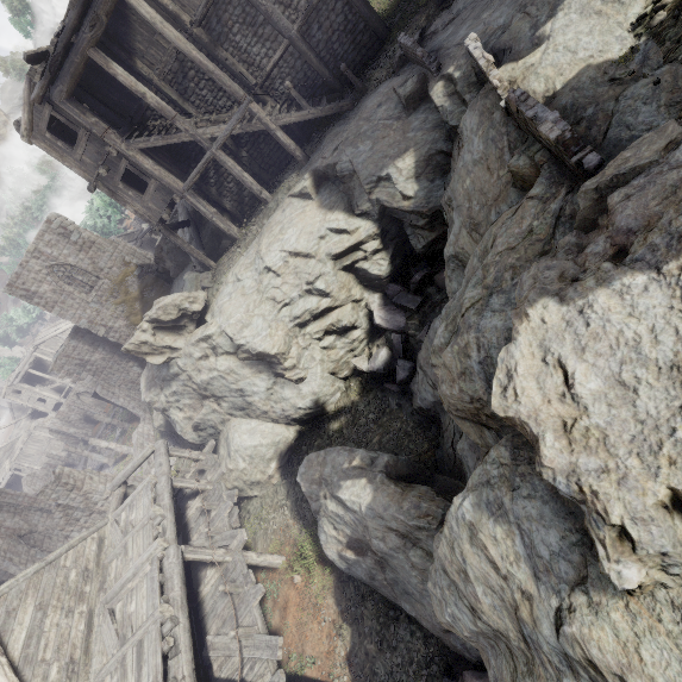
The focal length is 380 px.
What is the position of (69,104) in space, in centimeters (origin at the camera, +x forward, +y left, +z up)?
(1425, 1007, 878)

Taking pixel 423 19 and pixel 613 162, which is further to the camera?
pixel 423 19

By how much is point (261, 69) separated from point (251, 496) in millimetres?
18254

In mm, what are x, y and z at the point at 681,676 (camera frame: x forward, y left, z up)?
(2478, -2242, -2212)

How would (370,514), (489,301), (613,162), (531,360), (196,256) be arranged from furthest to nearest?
(196,256) → (370,514) → (489,301) → (613,162) → (531,360)

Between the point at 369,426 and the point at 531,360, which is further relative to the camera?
the point at 369,426

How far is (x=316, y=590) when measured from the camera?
12.7 metres

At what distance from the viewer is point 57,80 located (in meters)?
13.8

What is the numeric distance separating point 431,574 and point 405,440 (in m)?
7.76

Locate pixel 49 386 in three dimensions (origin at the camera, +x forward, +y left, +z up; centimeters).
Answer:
(4934, 3777, -590)

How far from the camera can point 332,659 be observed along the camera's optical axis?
11210 mm

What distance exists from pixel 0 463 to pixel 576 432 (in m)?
68.4

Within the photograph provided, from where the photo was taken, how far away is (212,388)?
55.7 ft

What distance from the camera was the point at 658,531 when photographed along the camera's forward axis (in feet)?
8.33

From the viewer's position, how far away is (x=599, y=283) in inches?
137

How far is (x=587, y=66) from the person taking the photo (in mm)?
6301

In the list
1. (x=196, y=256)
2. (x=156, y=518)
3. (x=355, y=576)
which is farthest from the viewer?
(x=196, y=256)

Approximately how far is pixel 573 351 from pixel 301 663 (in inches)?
536

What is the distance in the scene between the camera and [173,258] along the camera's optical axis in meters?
27.1

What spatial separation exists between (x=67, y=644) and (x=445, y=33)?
2056cm

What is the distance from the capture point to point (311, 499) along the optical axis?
11.5 metres

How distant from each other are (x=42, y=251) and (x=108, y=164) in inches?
545

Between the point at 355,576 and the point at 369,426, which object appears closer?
the point at 355,576
